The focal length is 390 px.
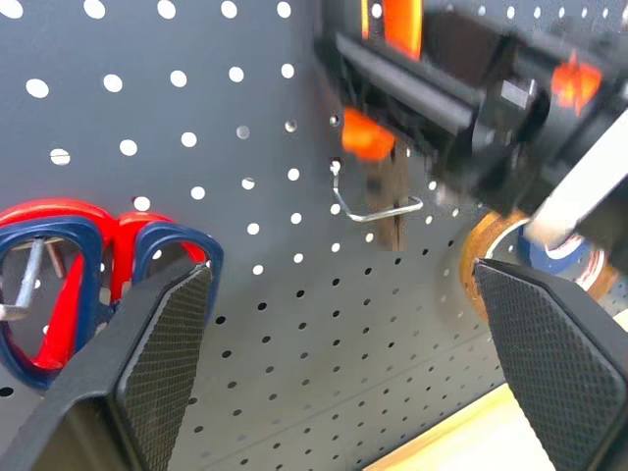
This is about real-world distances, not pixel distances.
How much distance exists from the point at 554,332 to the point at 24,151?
167 millimetres

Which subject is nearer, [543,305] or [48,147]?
[543,305]

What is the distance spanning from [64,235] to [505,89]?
0.146 m

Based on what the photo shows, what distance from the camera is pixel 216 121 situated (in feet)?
0.528

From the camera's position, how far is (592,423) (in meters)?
0.062

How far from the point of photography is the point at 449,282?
287mm

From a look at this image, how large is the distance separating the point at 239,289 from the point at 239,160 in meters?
0.068

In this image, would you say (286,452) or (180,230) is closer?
(180,230)

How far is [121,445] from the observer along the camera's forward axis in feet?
0.200

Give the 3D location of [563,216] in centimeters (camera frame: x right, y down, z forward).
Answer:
(7.1, -0.6, 10.8)

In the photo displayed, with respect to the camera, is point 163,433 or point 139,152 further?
point 139,152

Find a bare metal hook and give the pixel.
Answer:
(378,215)

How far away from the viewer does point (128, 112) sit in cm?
14.4

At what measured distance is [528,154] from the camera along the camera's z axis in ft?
0.346

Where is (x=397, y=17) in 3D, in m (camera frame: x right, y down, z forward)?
(0.034, -0.090, 0.156)

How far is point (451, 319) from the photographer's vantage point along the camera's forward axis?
31.1cm

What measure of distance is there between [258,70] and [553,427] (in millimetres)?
154

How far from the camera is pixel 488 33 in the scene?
14.9cm
